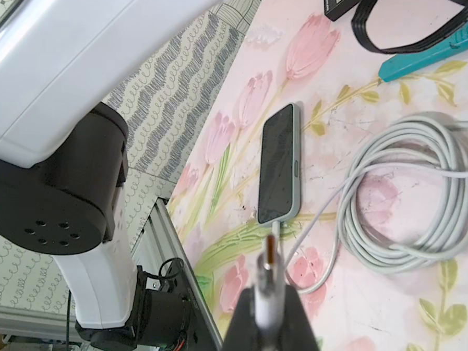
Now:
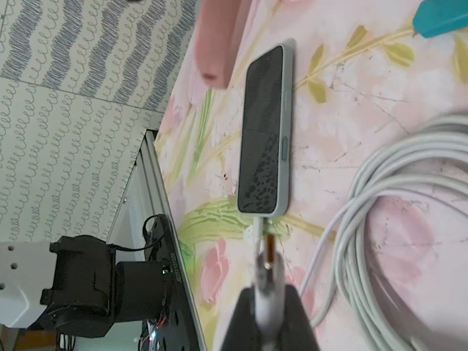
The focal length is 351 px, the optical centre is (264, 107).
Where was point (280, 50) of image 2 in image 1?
[290, 108]
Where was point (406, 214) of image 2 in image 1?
[381, 183]
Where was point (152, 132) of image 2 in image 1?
[162, 199]
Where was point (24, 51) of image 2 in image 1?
hidden
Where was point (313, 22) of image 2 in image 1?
[313, 88]
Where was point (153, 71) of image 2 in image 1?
[171, 144]
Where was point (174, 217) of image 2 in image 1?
[189, 258]
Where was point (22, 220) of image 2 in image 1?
[28, 281]
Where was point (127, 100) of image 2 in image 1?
[146, 168]
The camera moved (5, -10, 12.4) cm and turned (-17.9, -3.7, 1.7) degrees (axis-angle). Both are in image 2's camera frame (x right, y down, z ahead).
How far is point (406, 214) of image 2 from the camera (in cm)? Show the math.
Same point in image 1: (381, 183)
Lens distortion: small, but non-square pixels can throw off triangulation
Depth: about 20.9 cm
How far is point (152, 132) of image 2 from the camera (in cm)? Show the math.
Same point in image 1: (162, 199)
Lens distortion: small, but non-square pixels can throw off triangulation
Depth: about 70.4 cm
